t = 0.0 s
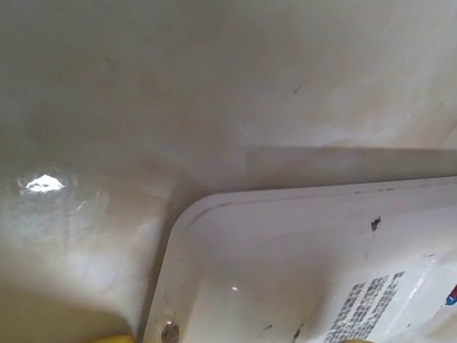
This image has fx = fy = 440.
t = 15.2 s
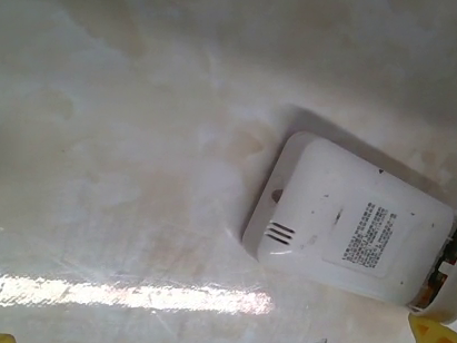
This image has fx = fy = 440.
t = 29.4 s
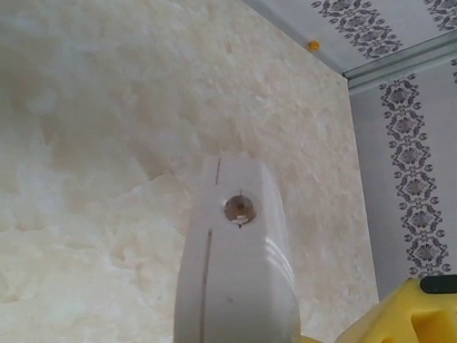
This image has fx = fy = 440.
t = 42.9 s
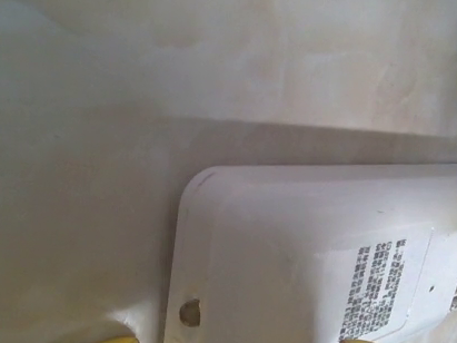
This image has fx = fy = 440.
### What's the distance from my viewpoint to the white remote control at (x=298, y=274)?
Its depth is about 8.6 centimetres.

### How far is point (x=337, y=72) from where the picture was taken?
10.4 centimetres or so.

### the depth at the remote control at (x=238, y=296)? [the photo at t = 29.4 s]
5.5 centimetres.

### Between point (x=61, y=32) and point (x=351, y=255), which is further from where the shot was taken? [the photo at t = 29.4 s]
Point (x=351, y=255), it's more distant.

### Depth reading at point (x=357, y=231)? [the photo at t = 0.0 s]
It's roughly 8.5 centimetres from the lens.

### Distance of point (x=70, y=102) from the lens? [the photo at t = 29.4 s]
About 33.1 centimetres from the camera.

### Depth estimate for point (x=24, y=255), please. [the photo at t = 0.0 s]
The camera is 6.9 centimetres from point (x=24, y=255).

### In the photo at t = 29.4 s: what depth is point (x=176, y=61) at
Roughly 44.1 centimetres.

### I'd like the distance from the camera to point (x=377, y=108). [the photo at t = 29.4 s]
The camera is 86.2 centimetres from point (x=377, y=108).

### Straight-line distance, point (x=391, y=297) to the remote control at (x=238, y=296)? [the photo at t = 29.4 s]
Looks like 7.3 centimetres.

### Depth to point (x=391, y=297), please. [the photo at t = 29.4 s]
Its depth is about 11.3 centimetres.

